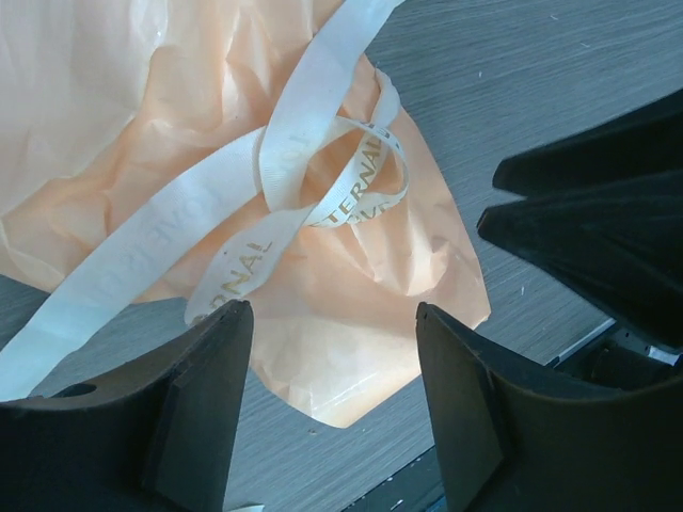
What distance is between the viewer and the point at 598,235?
142mm

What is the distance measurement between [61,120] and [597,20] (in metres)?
0.428

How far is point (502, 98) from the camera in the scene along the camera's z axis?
1.090ft

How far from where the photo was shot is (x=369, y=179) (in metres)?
0.199

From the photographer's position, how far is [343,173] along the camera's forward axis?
190mm

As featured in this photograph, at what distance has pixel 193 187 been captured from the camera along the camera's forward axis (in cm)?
17.3

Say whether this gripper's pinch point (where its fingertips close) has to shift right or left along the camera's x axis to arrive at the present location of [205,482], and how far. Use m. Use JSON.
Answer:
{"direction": "left", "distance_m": 0.029}

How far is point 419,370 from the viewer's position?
20.8 centimetres

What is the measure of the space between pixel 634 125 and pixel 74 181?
216mm

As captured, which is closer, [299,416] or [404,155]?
[404,155]

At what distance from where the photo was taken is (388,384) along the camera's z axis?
20.1 cm

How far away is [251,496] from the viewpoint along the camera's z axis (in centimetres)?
28.6

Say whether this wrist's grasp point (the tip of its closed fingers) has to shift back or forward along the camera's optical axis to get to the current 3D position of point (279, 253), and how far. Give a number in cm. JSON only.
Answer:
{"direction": "forward", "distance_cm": 2.0}

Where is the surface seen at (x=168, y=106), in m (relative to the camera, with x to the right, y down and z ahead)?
(-0.071, -0.062, 0.170)

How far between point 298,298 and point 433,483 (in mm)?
287

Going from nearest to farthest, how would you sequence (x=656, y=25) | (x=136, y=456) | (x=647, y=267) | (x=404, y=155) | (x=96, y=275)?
(x=136, y=456) < (x=647, y=267) < (x=96, y=275) < (x=404, y=155) < (x=656, y=25)

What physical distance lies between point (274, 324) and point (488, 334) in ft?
0.856

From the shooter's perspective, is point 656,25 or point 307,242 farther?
point 656,25

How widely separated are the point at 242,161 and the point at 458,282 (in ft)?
0.427

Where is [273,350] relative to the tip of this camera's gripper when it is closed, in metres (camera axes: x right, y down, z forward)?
(-0.025, 0.019, 0.022)

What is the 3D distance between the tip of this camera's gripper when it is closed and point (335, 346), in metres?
0.040

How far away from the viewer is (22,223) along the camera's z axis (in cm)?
15.8

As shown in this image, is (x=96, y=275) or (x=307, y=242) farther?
(x=307, y=242)

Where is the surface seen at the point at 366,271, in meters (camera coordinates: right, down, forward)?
(0.012, 0.007, 0.218)

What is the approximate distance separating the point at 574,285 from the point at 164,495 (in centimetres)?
14.6

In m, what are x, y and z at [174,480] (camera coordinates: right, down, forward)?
(-0.032, 0.043, 0.080)

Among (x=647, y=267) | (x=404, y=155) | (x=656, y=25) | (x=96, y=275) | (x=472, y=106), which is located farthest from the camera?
(x=656, y=25)
